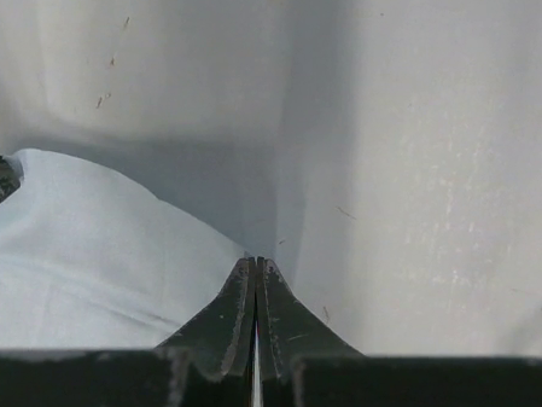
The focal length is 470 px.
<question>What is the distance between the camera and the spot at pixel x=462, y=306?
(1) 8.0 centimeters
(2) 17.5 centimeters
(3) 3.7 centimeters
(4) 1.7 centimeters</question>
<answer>(2) 17.5 centimeters</answer>
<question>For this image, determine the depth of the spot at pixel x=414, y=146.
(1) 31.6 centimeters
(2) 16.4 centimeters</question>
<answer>(2) 16.4 centimeters</answer>
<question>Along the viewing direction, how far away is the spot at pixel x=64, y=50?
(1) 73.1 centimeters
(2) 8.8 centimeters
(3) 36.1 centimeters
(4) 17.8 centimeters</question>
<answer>(4) 17.8 centimeters</answer>
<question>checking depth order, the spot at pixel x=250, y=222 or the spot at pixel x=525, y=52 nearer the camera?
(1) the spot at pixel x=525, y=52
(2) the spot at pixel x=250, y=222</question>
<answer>(1) the spot at pixel x=525, y=52</answer>
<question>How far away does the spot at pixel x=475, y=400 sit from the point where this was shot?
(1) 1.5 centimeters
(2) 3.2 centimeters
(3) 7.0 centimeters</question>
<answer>(2) 3.2 centimeters</answer>
